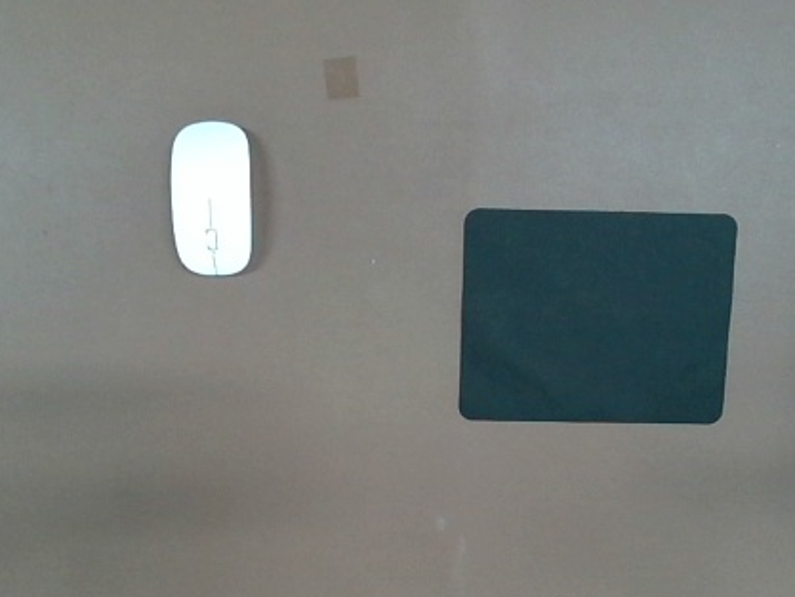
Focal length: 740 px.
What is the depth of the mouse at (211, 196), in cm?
54.0
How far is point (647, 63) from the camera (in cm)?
53.7
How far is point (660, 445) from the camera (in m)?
0.580
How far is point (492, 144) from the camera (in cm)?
54.7
